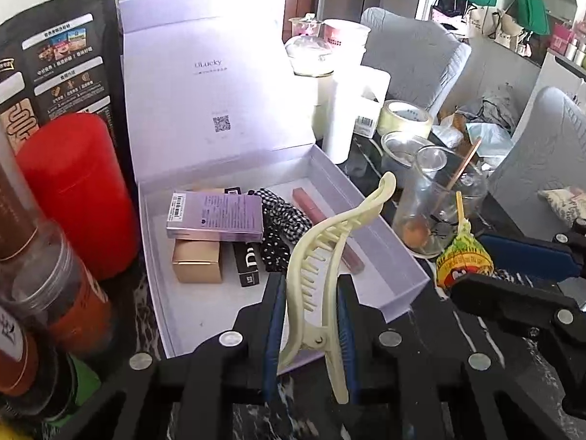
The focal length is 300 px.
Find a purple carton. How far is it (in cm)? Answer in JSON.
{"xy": [216, 216], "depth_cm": 26.8}
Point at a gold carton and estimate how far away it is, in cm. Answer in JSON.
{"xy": [197, 267], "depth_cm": 25.2}
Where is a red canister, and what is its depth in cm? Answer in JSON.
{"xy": [76, 192], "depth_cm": 18.6}
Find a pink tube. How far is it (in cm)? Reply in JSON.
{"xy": [310, 206], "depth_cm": 35.2}
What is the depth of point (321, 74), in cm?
39.2
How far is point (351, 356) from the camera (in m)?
0.076
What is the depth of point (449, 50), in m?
0.549
